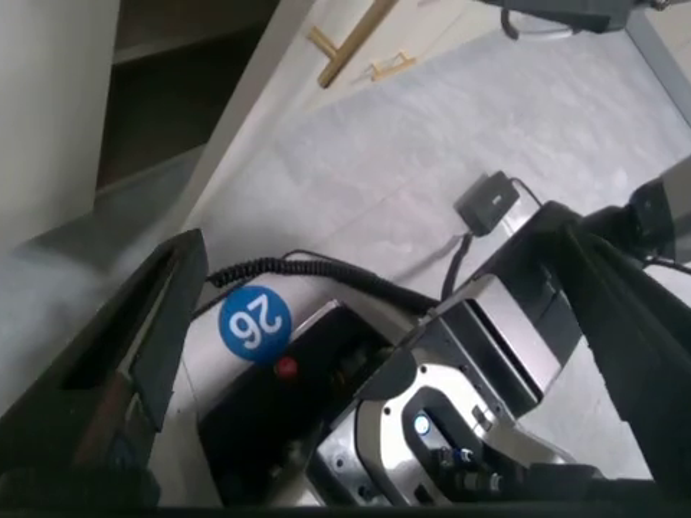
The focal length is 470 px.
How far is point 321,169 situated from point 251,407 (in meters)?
0.61

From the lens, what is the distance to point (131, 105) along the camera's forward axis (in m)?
0.70

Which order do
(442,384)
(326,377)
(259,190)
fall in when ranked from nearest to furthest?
(442,384)
(326,377)
(259,190)

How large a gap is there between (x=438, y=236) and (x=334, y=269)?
581 millimetres

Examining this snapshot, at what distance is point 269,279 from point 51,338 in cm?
34.9

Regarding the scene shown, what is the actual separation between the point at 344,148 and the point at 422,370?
745mm

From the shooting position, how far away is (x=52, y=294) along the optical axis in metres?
0.70

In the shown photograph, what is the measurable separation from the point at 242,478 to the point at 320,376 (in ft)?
0.51

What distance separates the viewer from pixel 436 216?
47.42 inches

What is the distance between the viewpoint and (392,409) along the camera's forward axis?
423 millimetres

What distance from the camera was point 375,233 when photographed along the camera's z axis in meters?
1.08

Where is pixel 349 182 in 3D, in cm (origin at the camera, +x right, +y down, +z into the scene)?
(0.9, -17.4, 107.0)

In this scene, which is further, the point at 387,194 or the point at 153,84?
the point at 387,194

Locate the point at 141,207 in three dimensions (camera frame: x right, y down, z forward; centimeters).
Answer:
(-35.4, -8.8, 81.4)

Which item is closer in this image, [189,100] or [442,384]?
[442,384]

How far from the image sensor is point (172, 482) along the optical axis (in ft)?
1.65

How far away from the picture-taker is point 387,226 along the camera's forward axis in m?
1.10

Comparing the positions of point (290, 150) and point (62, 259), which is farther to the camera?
point (290, 150)

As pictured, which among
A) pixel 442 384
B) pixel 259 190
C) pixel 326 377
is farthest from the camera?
pixel 259 190

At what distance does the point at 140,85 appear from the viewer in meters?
0.71

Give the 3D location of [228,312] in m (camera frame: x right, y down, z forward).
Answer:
(-0.146, 0.068, 0.582)

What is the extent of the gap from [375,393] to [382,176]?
2.533 feet

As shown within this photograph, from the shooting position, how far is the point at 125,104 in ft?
2.28
